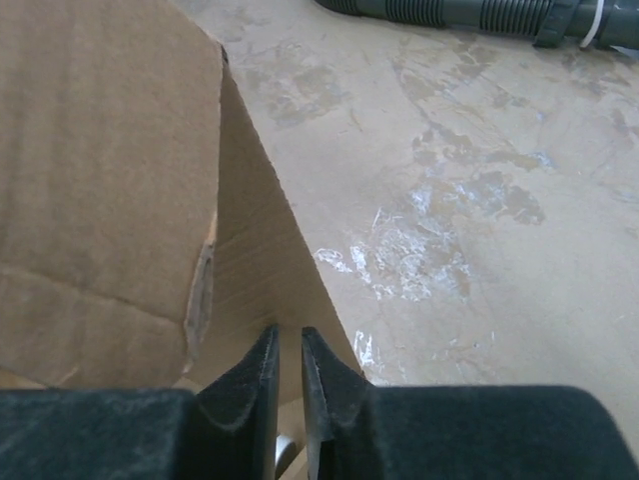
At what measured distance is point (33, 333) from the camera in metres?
0.06

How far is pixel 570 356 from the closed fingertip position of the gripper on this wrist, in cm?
21.2

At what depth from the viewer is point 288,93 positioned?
45.3 cm

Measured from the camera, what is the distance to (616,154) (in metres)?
0.35

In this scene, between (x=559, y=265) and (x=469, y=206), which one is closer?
(x=559, y=265)

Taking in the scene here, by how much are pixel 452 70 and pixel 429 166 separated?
0.409 feet

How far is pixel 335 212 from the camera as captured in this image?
361 mm

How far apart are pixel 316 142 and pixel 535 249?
207mm

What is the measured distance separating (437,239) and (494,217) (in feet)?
0.15

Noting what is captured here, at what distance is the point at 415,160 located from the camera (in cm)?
37.7

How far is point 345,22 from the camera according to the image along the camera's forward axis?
502 millimetres

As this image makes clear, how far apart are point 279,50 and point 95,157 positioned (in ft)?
1.56

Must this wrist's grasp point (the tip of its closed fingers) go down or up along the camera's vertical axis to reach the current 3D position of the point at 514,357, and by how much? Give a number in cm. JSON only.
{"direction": "down", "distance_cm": 4.6}

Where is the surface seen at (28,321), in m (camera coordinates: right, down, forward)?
(-0.043, 0.012, 0.061)

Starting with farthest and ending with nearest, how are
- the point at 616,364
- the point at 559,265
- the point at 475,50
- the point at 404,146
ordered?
1. the point at 475,50
2. the point at 404,146
3. the point at 559,265
4. the point at 616,364

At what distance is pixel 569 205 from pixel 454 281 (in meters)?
0.11

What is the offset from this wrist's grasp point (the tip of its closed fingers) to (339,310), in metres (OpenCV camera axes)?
(0.024, 0.023, 0.167)

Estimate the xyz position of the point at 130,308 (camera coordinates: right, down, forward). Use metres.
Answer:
(-0.031, 0.011, 0.070)

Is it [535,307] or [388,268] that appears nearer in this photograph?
[535,307]

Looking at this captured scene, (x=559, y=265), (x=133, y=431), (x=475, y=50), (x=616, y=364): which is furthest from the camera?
(x=475, y=50)

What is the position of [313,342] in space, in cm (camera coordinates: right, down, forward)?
(-0.2, 2.8, 12.0)

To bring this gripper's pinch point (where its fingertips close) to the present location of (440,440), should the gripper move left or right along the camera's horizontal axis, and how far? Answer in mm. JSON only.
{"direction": "right", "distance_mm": 19}

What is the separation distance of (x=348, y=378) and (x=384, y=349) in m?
0.21

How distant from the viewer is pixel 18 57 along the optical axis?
0.06 meters

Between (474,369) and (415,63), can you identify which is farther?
(415,63)

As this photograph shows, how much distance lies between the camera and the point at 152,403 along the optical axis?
0.108ft

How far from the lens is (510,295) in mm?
301
